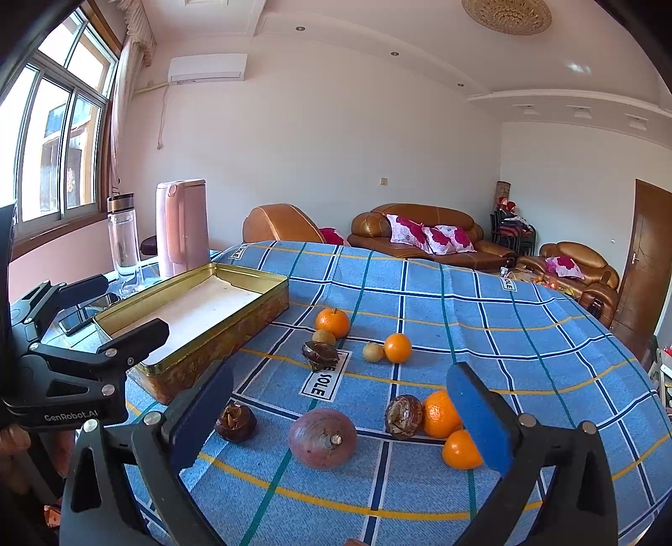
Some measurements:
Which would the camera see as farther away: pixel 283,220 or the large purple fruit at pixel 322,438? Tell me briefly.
It would be pixel 283,220.
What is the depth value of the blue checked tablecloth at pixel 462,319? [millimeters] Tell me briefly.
Estimated at 408 millimetres.
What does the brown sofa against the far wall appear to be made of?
Brown leather
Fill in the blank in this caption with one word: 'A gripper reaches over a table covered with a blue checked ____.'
Tablecloth
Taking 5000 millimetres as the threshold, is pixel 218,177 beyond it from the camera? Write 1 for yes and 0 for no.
0
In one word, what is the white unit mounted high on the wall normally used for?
Cooling
